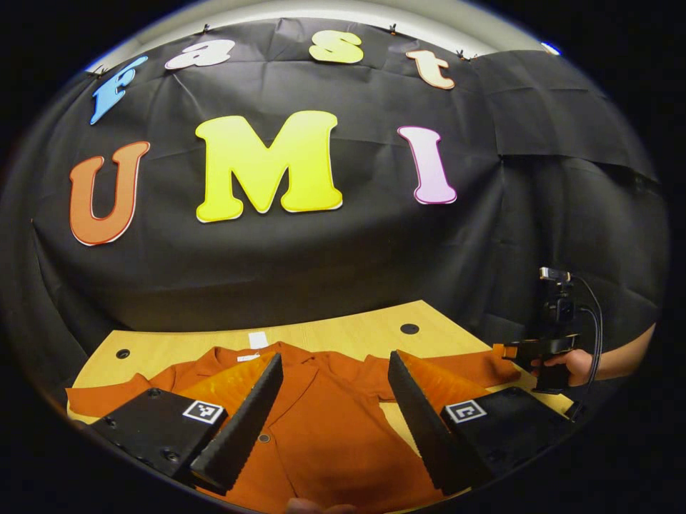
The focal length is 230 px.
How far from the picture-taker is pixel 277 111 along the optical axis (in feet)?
1.56

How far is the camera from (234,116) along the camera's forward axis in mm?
440

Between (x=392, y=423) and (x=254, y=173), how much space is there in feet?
2.22

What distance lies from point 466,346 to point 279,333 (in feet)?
1.74

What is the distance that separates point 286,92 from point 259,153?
0.787 feet

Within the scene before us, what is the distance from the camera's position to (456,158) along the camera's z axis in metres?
0.67

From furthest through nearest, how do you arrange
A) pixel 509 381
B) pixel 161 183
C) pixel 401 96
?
pixel 401 96 > pixel 161 183 > pixel 509 381

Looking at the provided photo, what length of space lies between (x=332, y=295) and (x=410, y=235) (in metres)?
0.31

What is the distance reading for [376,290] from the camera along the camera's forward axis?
696 mm

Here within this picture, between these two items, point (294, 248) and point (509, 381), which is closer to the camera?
point (509, 381)

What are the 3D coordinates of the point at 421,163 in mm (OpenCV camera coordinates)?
(244, -333, 630)

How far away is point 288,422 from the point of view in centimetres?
29.6

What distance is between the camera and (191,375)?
382 mm

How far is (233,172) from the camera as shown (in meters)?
0.48

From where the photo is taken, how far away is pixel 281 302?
24.07 inches

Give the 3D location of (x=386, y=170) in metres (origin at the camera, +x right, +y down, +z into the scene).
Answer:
(0.123, -0.279, 0.602)

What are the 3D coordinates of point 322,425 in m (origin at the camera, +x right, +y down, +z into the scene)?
(-0.034, 0.330, 0.291)

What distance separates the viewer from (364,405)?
1.117 feet

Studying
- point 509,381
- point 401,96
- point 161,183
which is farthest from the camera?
point 401,96

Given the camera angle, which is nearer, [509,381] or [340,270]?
[509,381]

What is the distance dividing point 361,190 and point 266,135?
12.04 inches

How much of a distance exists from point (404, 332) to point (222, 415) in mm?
610

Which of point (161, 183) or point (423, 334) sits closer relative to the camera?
point (161, 183)
